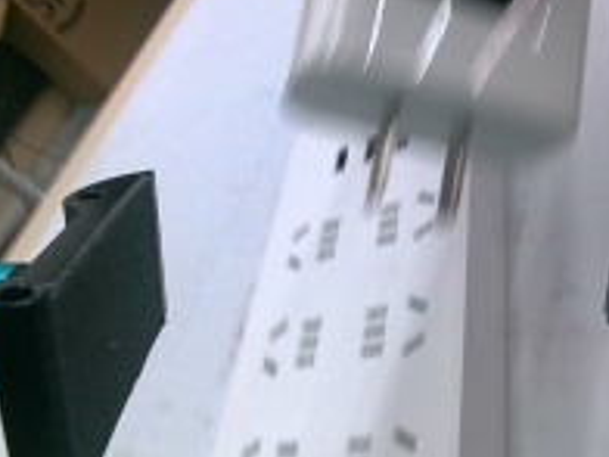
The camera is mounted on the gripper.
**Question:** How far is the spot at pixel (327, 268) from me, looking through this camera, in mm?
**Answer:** Somewhere near 239mm.

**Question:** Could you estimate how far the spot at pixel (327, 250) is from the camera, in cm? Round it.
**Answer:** Estimated at 24cm.

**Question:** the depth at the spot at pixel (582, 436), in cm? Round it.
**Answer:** Estimated at 18cm.

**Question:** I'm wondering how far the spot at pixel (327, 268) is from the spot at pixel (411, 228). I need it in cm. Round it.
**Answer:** About 3cm.

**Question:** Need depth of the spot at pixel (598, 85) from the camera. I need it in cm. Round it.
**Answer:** It's about 26cm away.

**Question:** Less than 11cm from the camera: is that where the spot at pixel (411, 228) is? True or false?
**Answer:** False.

